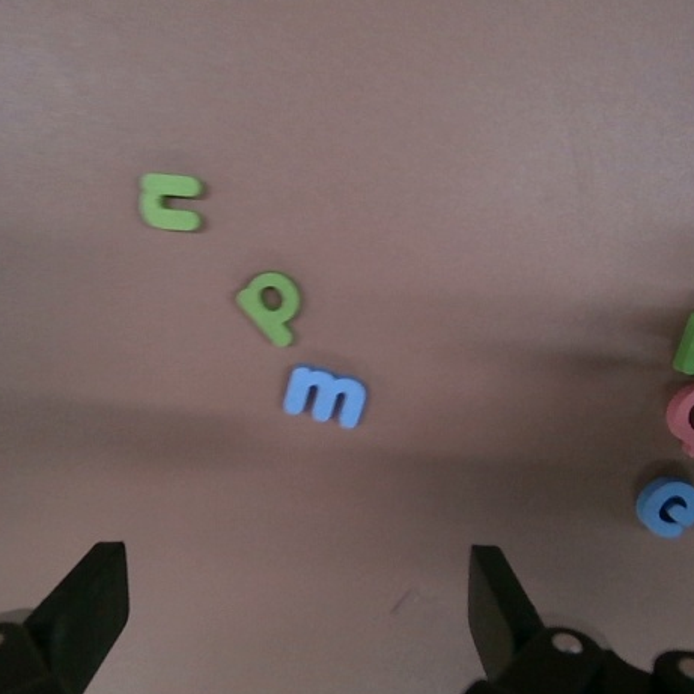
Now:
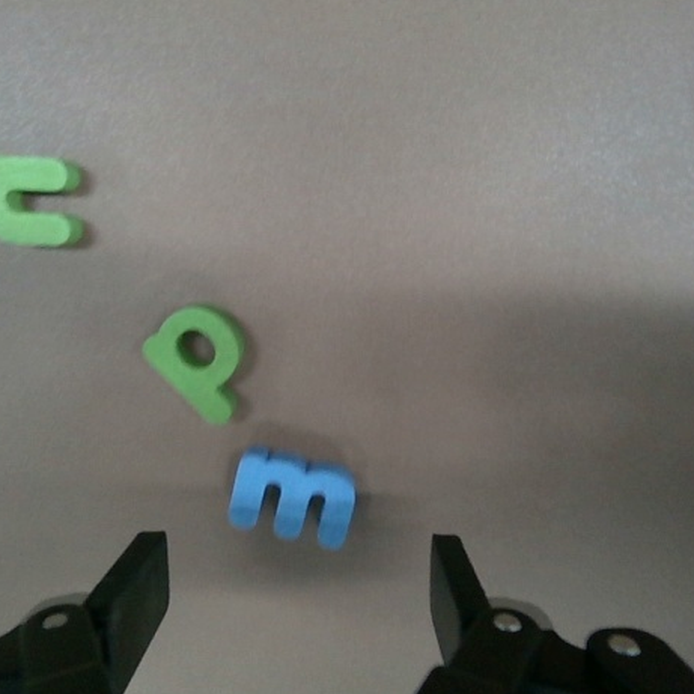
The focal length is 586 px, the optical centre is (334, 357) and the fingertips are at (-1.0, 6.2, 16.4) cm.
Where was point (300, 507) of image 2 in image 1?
[330, 401]
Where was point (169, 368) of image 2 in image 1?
[253, 310]
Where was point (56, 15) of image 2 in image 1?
[192, 86]
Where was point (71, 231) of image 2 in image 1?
[196, 221]
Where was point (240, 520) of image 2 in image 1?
[291, 408]
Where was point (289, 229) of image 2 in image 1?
[332, 227]
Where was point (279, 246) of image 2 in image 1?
[325, 237]
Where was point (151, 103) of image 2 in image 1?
[248, 143]
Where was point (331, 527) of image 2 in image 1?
[349, 413]
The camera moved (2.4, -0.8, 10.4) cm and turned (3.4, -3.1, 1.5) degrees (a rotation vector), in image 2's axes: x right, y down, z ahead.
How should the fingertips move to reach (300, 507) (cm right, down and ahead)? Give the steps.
Same point in image 1: (330, 401)
Lens distortion: small
With the camera's turn undone = (330, 401) rotated by (-3.4, 3.1, -1.5) degrees = (363, 436)
Shift in y = 436 − 507 = -71 px
Pixels from centre = 436 − 357 = 79 px
Depth = (focal length × move down − pixels from centre × move ahead) ÷ shift = (586 × (-0.8) − 79 × 10.4) ÷ (-71) = (-468.8 − 821.6) ÷ (-71) = -1290.4 ÷ (-71) = 18.2 cm
Right of the camera = (x − centre x) × depth ÷ focal length = (300 − 334) × 18.2 ÷ 586 = -1.1 cm
Down from the camera = (y − centre y) × depth ÷ focal length = (507 − 357) × 18.2 ÷ 586 = 4.7 cm
From the fingertips = (right, down, depth) − fingertips = (-1.1, 4.7, 18.2) − (-1.0, 6.2, 16.4) = (-0.1, -1.5, 1.8) cm
Between the fingers? no
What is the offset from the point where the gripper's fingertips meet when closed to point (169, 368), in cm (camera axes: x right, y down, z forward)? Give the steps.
Same point in image 1: (253, 310)
Lens distortion: small
With the camera's turn undone = (253, 310) rotated by (-3.4, 3.1, -1.5) degrees = (285, 347)
Shift in x = 285 − 169 = 116 px
Pixels from centre = 285 − 334 = -49 px
Depth = (focal length × move right − pixels from centre × move ahead) ÷ shift = (586 × 2.4 − (-49) × 10.4) ÷ 116 = (1406.4 − (-509.6)) ÷ 116 = 1916 ÷ 116 = 16.5 cm
Right of the camera = (x − centre x) × depth ÷ focal length = (169 − 334) × 16.5 ÷ 586 = -4.6 cm
Down from the camera = (y − centre y) × depth ÷ focal length = (368 − 357) × 16.5 ÷ 586 = 0.3 cm
From the fingertips = (right, down, depth) − fingertips = (-4.6, 0.3, 16.5) − (-1.0, 6.2, 16.4) = (-3.6, -5.9, 0.1) cm
Between the fingers? no
